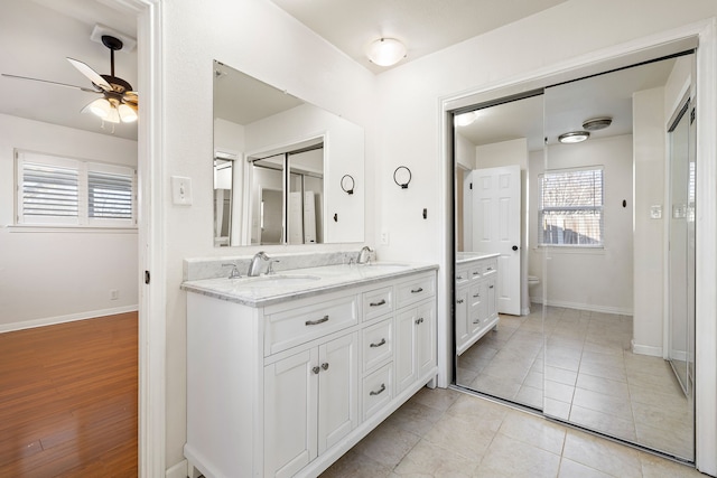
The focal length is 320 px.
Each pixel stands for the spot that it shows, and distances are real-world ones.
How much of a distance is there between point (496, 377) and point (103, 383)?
296 centimetres

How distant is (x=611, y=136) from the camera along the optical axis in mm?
2012

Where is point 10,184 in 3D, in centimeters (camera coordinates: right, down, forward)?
(-410, -65, 375)

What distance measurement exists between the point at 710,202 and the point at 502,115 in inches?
49.7

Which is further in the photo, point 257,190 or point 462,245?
point 462,245

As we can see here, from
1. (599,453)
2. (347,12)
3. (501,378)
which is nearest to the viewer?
(599,453)

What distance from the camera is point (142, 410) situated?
1390 mm

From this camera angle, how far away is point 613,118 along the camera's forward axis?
6.40 ft

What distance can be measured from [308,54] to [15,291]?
4456 millimetres

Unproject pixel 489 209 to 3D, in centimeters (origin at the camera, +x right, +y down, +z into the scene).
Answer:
(100, -22, 244)

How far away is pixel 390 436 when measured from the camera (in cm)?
174

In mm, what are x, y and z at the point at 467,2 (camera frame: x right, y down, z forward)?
(635, -1373, 1851)

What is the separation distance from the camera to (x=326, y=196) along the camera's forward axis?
7.61 ft

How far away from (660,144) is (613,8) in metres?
0.78

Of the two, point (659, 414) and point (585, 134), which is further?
point (585, 134)

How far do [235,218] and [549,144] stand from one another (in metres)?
2.07

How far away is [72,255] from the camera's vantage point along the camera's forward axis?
4199 mm

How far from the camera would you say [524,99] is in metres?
2.18

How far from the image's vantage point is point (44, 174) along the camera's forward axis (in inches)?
158

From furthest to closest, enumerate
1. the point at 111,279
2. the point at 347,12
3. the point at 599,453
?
the point at 111,279 > the point at 347,12 > the point at 599,453

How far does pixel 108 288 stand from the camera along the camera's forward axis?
14.8ft

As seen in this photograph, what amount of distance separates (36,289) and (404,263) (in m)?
4.58

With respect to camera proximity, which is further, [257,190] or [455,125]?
[455,125]
